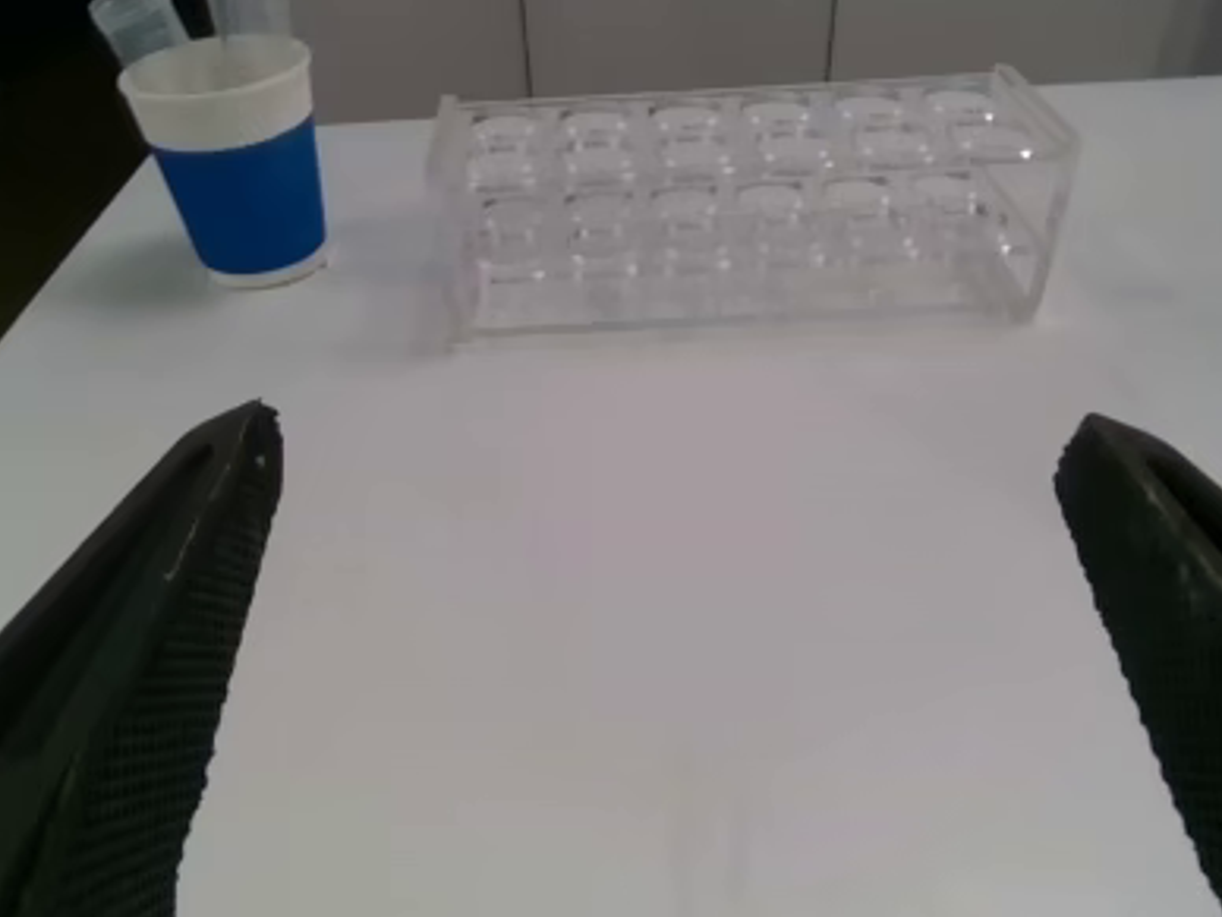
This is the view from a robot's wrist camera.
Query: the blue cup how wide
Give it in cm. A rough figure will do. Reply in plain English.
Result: The blue cup: about 6 cm.
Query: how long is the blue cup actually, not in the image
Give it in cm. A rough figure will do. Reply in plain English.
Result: around 11 cm
